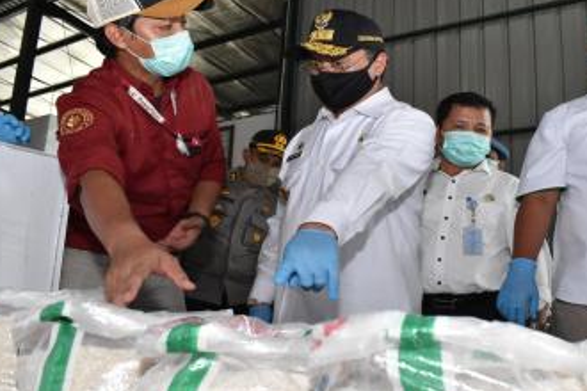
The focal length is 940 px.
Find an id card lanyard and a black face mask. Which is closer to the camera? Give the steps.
Id card lanyard: pixel (160, 116), depth ≈ 215.4 cm
Black face mask: pixel (342, 87), depth ≈ 238.7 cm
Compare the depths: 215.4 < 238.7
Closer: id card lanyard
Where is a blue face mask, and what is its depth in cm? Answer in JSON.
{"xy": [169, 54], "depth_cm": 224.5}
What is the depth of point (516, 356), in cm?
125.5
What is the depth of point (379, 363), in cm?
128.2
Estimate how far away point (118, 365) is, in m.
1.477
